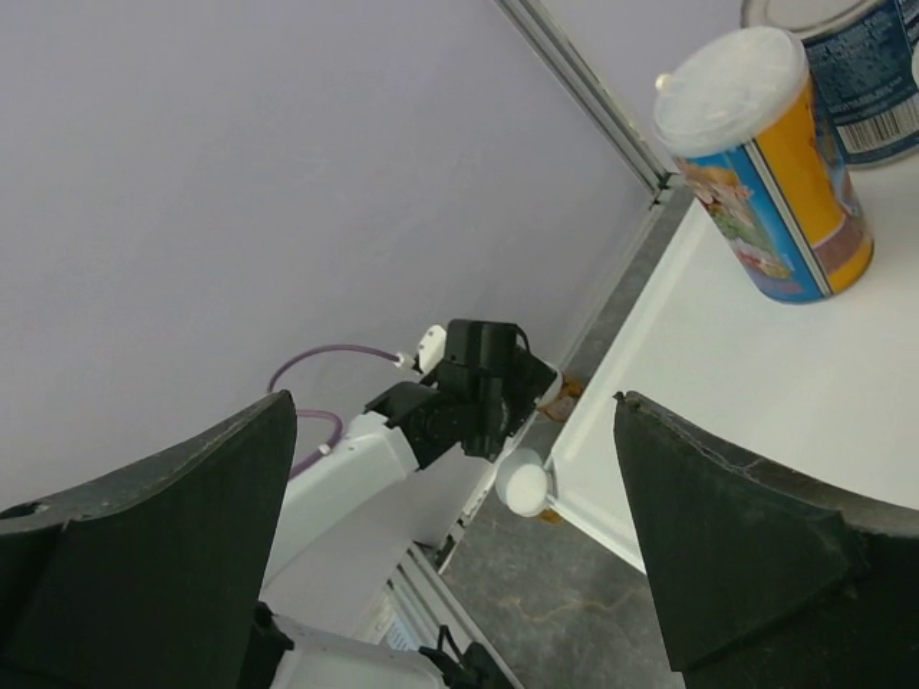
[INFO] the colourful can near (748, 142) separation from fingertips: 19 cm
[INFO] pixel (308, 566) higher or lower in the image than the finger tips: lower
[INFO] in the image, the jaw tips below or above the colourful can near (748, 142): below
